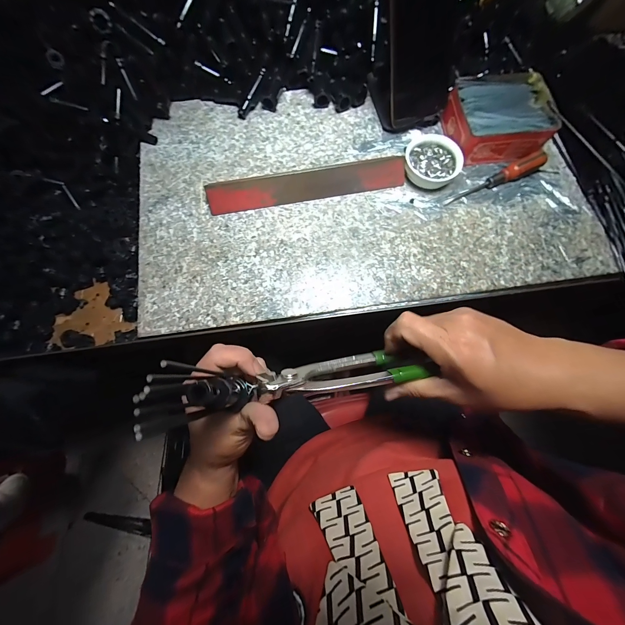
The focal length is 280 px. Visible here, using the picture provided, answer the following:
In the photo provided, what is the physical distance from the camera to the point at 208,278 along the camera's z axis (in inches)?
13.72

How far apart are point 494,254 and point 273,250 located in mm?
284

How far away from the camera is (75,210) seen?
0.374 m

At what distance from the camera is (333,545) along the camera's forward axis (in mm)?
205

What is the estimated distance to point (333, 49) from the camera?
0.419 metres

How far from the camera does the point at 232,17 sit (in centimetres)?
38.4

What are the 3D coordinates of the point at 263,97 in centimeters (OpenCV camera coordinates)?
(-7.1, -31.3, 41.1)

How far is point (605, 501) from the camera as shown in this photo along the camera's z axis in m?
0.201

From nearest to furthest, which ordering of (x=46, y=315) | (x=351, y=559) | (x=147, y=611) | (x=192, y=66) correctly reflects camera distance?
(x=351, y=559)
(x=147, y=611)
(x=46, y=315)
(x=192, y=66)

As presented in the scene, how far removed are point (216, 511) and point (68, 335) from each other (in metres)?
0.281

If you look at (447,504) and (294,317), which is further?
(294,317)

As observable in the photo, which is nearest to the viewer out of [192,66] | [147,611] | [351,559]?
[351,559]

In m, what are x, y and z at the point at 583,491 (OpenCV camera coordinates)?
(0.207, 0.137, 0.215)

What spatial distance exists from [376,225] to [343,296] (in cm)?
10.8

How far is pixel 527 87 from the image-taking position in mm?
392

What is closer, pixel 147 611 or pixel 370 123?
pixel 147 611

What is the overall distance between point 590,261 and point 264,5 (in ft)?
1.832

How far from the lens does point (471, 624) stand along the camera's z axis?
14.4 centimetres

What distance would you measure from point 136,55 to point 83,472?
1286mm

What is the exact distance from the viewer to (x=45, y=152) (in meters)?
0.374

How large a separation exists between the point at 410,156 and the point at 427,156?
0.025m

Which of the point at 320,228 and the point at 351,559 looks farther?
the point at 320,228

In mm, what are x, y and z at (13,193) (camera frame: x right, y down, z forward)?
(-370, -147, 349)
